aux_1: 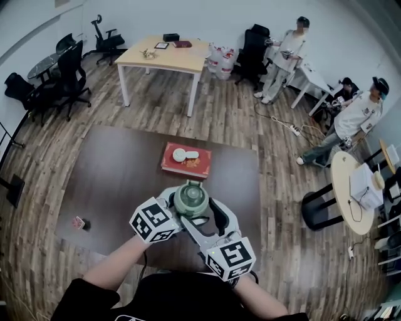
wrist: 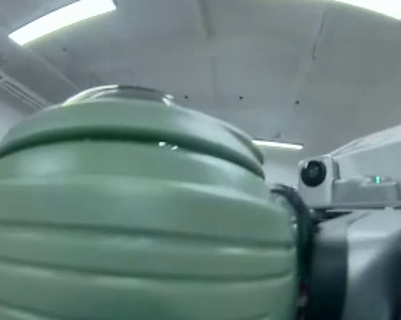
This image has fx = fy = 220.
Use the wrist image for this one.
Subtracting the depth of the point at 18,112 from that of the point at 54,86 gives 2.4 ft.
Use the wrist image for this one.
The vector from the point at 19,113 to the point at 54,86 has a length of 3.1 ft.
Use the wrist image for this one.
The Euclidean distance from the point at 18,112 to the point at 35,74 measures 2.5 ft.
